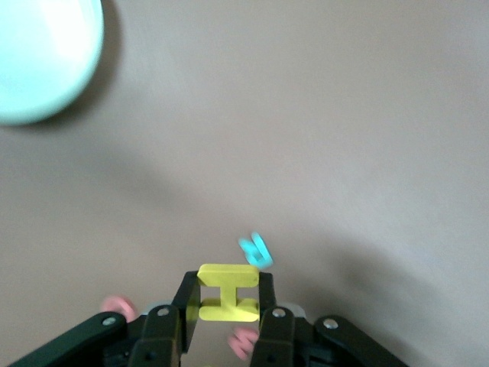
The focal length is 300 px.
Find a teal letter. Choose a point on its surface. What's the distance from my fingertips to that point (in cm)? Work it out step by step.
Where the fingertips would meet: pixel (228, 298), depth ≈ 16.4 cm
Teal letter: pixel (255, 250), depth ≈ 33.5 cm
Forward = object depth - fingertip depth = 33.5 - 16.4 = 17.1 cm
Right of the fingertips ≈ 2.0 cm
Down from the fingertips ≈ 1.0 cm
Total distance = √(forward² + right² + down²) = √(17.1² + 2.0² + 1.0²) = 17.2 cm
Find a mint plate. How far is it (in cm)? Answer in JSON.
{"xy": [43, 57], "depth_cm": 30.7}
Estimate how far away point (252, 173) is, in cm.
33.3
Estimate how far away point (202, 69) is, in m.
0.320
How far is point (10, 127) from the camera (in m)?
0.320
